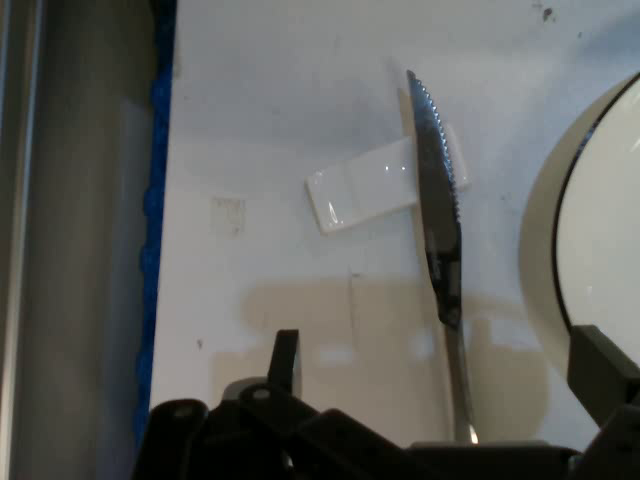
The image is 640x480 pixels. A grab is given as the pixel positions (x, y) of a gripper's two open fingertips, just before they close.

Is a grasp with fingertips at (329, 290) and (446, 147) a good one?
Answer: No

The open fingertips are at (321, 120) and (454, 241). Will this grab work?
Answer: No

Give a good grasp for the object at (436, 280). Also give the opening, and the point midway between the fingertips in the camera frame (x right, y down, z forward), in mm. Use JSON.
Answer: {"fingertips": [[311, 231], [473, 213]], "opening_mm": 80, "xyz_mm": [34, -8, 296]}

